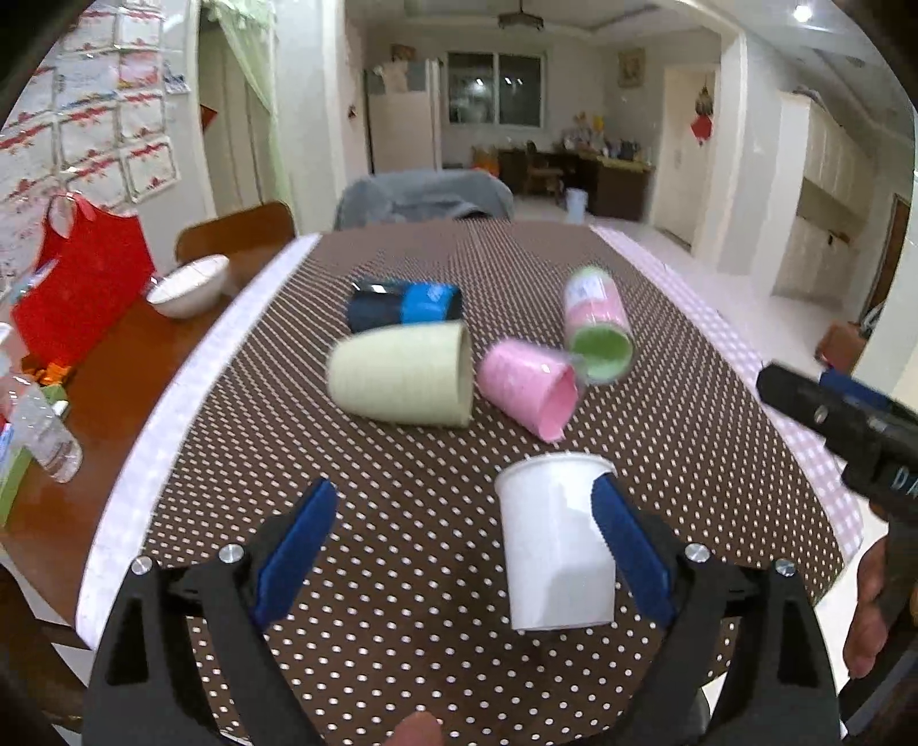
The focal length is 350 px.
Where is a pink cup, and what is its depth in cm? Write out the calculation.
Pixel: (531, 381)
Edge pixels: (510, 416), (554, 350)
Span in the image = sqrt((554 - 510)**2 + (416 - 350)**2) = 79 px
Physical span ~ 5.9 cm
Distance from the camera = focal length * physical span / span in the image = 350 * 5.9 / 79 = 26.1 cm
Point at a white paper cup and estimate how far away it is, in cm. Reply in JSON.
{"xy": [559, 560], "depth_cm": 14.6}
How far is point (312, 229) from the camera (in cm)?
211.1
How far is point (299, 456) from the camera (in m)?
0.258
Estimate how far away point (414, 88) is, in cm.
261.0
